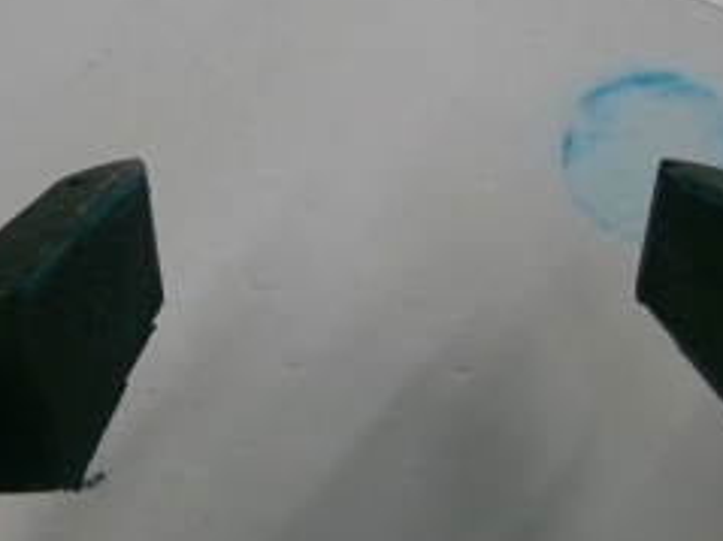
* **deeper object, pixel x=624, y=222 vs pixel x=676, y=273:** Pixel x=624, y=222
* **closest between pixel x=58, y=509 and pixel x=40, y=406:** Pixel x=40, y=406
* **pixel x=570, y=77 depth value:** 16.5 cm
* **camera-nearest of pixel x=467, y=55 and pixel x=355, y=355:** Pixel x=355, y=355
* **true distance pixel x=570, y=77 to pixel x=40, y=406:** 14.3 cm
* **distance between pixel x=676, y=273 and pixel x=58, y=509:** 12.8 cm
